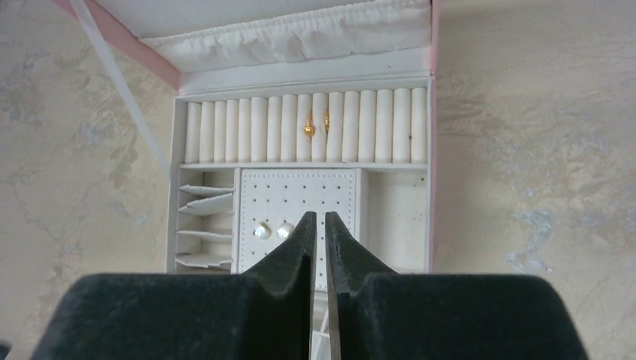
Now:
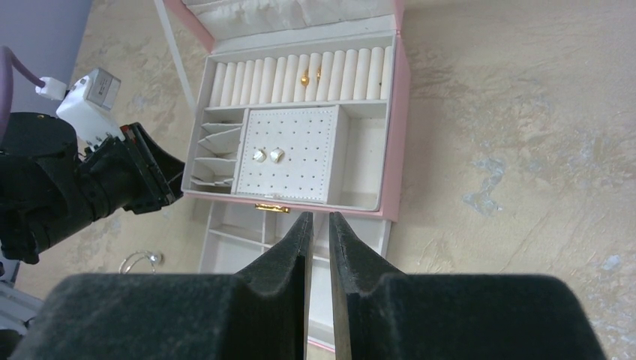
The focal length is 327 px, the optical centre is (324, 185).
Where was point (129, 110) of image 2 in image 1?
[76, 144]
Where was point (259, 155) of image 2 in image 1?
[261, 231]
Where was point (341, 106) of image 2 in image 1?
[363, 169]
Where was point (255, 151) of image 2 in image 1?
[255, 224]
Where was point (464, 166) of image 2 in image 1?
[505, 220]
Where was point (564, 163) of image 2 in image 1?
[623, 216]
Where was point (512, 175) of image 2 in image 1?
[562, 230]
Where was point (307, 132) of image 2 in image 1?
[321, 201]
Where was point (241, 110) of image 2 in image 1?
[230, 170]
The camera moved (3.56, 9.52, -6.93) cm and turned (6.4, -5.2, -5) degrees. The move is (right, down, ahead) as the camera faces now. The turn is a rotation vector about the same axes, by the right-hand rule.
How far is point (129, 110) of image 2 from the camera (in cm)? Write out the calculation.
Match in image 1: (76, 144)
Lens distortion: small
Without the rotation = (76, 144) rotated by (-6.4, 5.2, 5) degrees = (125, 163)
Disparity in y = 163 − 110 = 53 px
Pixels from centre = 163 − 185 = -22 px
Depth = (focal length × move down − pixels from centre × move ahead) / disparity = (327 × 9.52 − (-22) × (-6.93)) / 53 = (3113.04 − 152.46) / 53 = 2960.58 / 53 = 55.9 cm
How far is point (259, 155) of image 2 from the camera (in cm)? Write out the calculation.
Match in image 1: (261, 231)
Lens distortion: small
Without the rotation = (261, 231) rotated by (-6.4, 5.2, 5) degrees = (285, 264)
Disparity in y = 264 − 155 = 109 px
Pixels from centre = 264 − 185 = 79 px
Depth = (focal length × move down − pixels from centre × move ahead) / disparity = (327 × 9.52 − 79 × (-6.93)) / 109 = (3113.04 − (-547.47)) / 109 = 3660.51 / 109 = 33.6 cm
